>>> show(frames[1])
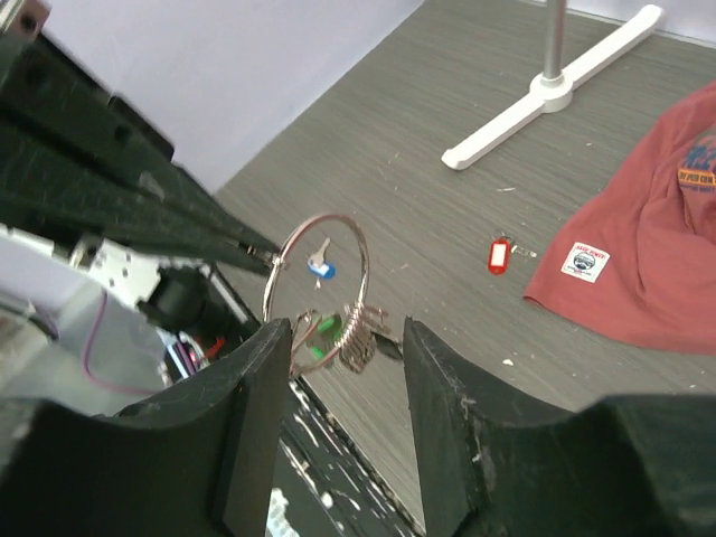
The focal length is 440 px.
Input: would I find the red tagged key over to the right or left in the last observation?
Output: Right.
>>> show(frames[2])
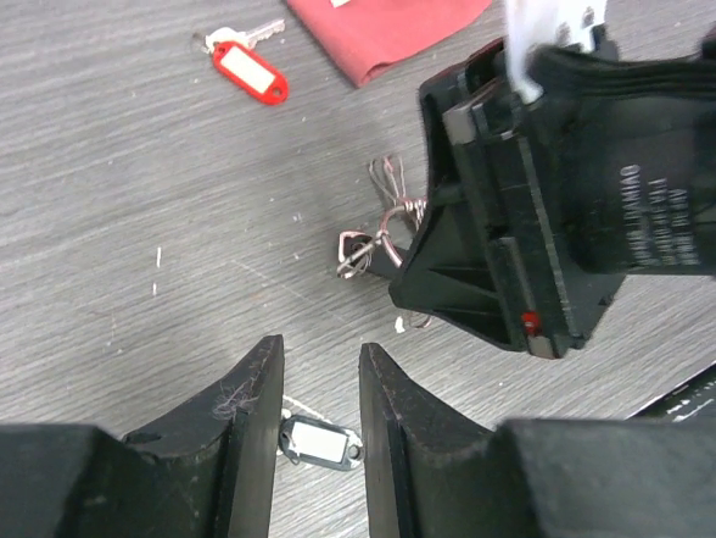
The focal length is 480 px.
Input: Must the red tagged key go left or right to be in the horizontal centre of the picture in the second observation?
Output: Right.
